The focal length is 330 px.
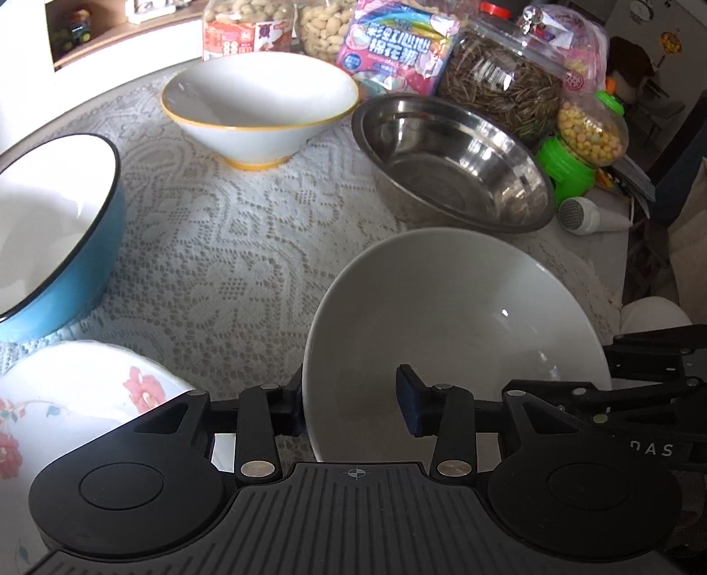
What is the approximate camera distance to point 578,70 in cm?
28.2

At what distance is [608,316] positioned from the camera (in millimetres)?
243

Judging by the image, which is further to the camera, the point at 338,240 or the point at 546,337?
the point at 338,240

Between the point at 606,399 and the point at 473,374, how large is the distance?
0.256ft

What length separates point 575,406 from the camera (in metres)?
0.126

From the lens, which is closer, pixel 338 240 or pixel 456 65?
pixel 338 240

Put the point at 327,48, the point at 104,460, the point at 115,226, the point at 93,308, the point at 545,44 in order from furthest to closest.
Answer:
the point at 327,48
the point at 545,44
the point at 93,308
the point at 115,226
the point at 104,460

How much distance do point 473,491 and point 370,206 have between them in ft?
0.742

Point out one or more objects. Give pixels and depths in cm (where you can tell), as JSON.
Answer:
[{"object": "floral plate", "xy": [73, 394]}, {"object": "yellow-rimmed white bowl", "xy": [261, 104], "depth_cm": 26.9}, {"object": "steel bowl", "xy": [453, 162], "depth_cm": 30.3}, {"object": "blue bowl", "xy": [51, 229]}, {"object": "pink packet", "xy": [395, 46], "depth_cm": 29.9}, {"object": "plain white bowl", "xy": [457, 323], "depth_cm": 18.0}]

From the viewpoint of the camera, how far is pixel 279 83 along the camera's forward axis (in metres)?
0.260

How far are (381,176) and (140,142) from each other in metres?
0.236

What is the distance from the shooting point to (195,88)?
0.220 m

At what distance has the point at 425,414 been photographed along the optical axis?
0.327 ft

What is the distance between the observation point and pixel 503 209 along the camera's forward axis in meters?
0.275

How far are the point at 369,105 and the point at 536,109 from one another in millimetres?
191

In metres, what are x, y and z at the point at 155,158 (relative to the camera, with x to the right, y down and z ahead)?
(-0.175, -0.115, 0.242)

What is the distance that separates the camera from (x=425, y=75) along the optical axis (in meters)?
0.303

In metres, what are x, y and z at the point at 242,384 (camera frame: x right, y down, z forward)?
(-0.060, 0.052, 0.166)
